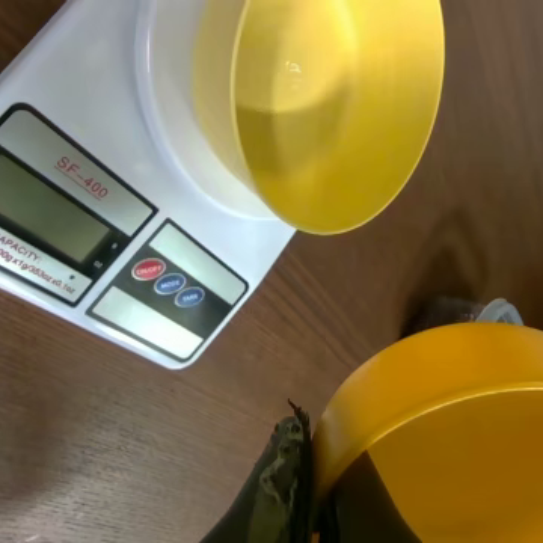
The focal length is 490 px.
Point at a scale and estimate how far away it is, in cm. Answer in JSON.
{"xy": [73, 196], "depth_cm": 19.2}
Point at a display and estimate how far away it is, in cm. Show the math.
Location: (9, 190)
Endpoints: (27, 229), (51, 189)
Size in the image = √((51 - 27)² + (229 - 189)²) = 47 px
True size ≈ 1.8 cm
Depth = focal length × true size / size in the image = 490 × 1.8 / 47 = 18.8 cm
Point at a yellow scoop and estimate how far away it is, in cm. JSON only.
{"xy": [317, 77], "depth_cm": 23.3}
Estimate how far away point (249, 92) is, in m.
0.21
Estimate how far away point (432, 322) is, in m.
0.46
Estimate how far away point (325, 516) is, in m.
0.07
